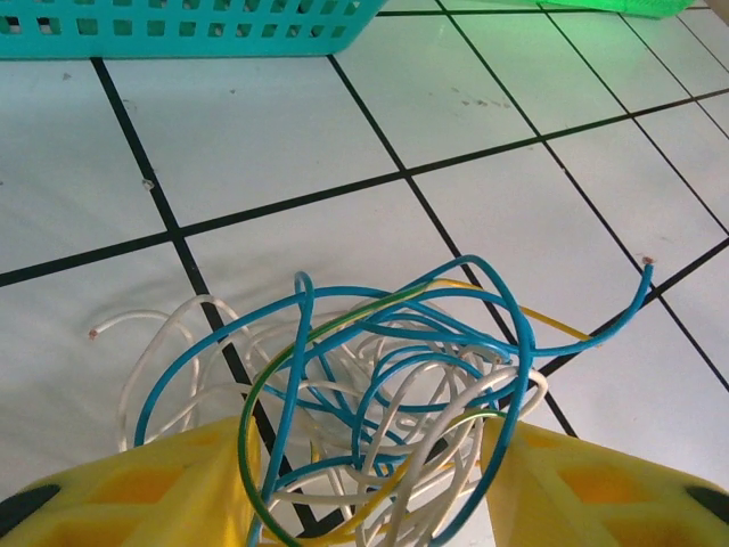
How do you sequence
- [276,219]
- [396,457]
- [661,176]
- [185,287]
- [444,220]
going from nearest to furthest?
[396,457] < [185,287] < [276,219] < [444,220] < [661,176]

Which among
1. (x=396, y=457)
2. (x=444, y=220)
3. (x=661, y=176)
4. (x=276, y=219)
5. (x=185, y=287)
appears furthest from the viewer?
(x=661, y=176)

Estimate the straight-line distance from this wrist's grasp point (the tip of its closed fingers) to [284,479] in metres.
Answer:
0.034

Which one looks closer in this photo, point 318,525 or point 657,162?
point 318,525

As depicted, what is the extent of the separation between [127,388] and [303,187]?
9.3 centimetres

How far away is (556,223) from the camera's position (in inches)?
8.62

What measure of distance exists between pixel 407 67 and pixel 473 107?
0.040 m

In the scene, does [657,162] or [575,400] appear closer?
[575,400]

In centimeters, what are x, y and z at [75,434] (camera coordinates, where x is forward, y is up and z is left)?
(11.3, -4.0, 7.3)

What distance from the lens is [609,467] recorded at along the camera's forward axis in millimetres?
71

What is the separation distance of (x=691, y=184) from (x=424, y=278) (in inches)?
9.22

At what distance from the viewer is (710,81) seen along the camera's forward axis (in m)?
0.377

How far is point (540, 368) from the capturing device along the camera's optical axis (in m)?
0.176

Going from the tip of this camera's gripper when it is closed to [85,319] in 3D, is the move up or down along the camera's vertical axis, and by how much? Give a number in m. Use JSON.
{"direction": "up", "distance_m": 0.022}

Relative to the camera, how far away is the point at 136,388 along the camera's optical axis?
0.403 ft

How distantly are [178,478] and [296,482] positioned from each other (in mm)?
61

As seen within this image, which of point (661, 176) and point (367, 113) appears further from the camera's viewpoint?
point (661, 176)

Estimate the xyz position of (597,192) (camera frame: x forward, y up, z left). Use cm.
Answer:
(24.5, 4.6, -12.8)

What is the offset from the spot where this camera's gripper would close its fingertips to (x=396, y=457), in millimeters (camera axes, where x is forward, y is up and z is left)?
(20, -12, -7)

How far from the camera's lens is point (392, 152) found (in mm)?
200

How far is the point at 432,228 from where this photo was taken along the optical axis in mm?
188

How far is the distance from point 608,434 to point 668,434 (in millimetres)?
33

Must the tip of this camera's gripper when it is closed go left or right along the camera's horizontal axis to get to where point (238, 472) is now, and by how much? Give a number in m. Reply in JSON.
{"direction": "left", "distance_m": 0.023}

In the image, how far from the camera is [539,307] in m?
0.190

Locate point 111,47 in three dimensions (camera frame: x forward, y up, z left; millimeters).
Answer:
(159, 81, 89)

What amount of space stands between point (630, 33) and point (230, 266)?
388 mm

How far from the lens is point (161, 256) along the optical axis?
0.142m
